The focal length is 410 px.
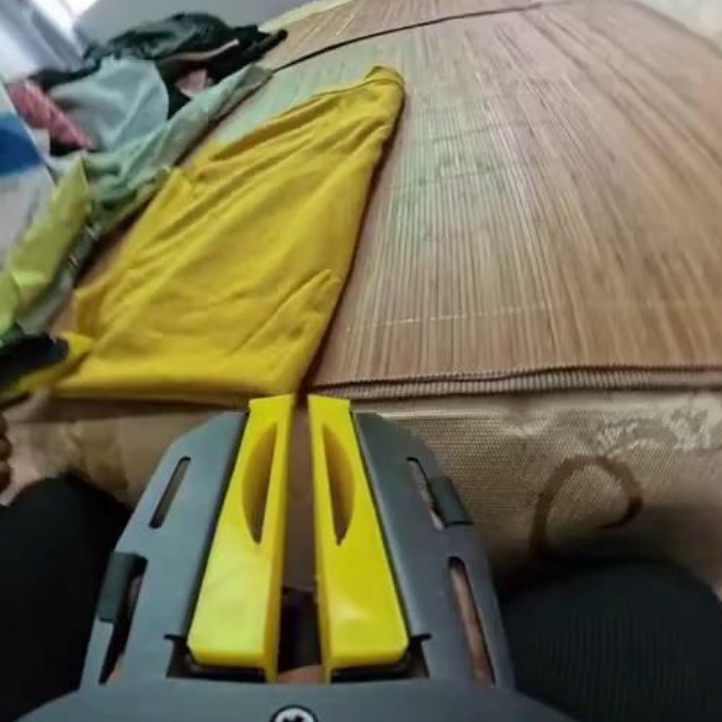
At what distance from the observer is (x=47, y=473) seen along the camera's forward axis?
13.91 inches

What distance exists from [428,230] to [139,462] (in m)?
0.289

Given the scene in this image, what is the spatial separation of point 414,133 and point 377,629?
1.491 feet

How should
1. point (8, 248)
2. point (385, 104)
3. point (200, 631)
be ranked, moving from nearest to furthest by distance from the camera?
point (200, 631) → point (385, 104) → point (8, 248)

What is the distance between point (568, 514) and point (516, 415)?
0.056 m

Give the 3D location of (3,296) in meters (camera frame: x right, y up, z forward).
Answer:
(-0.542, 0.122, 0.471)

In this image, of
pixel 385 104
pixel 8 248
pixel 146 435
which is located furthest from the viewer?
pixel 8 248

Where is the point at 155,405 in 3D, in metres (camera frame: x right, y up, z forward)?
(-0.164, -0.033, 0.295)

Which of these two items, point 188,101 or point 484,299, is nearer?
point 484,299

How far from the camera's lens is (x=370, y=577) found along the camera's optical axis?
0.220 ft

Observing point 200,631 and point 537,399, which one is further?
point 537,399

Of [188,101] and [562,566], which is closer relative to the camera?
[562,566]

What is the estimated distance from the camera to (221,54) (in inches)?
36.61

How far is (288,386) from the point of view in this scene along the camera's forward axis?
0.235m

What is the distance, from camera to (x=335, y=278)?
279 millimetres

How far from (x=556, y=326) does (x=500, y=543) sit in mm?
120

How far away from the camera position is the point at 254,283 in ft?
1.002

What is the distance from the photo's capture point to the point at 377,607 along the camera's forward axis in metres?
0.062

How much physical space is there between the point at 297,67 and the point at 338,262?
0.730m

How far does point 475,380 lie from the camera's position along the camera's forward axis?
21.2cm

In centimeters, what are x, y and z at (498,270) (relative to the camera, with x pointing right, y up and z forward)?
(8.8, 5.9, 25.4)

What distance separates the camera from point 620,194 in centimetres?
26.1

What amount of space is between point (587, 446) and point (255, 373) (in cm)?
18.6
